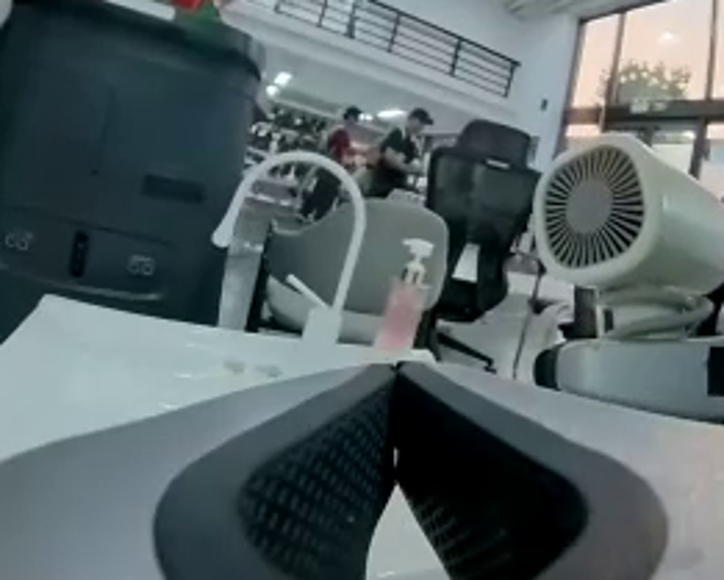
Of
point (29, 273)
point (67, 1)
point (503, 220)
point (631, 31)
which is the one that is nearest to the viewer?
point (67, 1)

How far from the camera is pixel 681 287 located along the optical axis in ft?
0.567

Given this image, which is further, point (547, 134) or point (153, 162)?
point (547, 134)

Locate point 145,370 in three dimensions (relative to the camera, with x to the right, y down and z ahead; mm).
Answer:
(-313, 130, 612)

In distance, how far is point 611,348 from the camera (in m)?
0.158

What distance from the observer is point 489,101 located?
6226mm

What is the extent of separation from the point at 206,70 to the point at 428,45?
6.145m

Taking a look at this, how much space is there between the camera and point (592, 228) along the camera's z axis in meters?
0.172

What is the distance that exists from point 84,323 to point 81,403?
0.606 ft

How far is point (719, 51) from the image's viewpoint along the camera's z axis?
133.65 inches

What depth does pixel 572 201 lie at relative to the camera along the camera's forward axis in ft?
0.596

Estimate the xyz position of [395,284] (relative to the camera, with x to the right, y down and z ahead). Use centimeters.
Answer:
(5.9, -0.9, 75.9)

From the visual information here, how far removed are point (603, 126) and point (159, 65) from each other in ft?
20.639

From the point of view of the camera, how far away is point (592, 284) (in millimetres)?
174

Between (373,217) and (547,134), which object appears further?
(547,134)

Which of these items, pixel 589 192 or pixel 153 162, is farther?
pixel 153 162

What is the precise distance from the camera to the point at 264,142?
565.0cm

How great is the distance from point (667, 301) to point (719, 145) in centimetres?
550.8

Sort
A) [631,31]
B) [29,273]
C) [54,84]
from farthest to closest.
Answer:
[631,31]
[29,273]
[54,84]

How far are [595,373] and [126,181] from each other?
809 mm

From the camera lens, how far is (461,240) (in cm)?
186.2

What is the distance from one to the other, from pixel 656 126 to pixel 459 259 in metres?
4.607

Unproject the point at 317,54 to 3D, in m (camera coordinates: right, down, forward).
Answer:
(-0.719, -3.391, 5.439)
